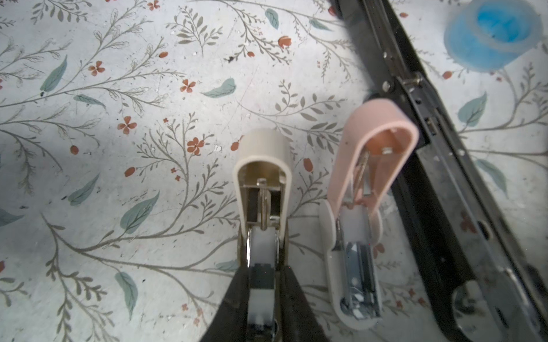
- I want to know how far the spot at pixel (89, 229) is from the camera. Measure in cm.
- I'd estimate 12.9 cm.
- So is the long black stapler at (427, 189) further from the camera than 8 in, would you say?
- No
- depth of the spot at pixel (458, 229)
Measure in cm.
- Close to 10.6 cm.
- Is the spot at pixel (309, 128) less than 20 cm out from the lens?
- Yes
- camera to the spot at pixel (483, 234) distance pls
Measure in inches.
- About 4.1 in.
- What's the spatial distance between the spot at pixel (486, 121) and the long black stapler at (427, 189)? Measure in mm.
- My estimate is 84 mm.
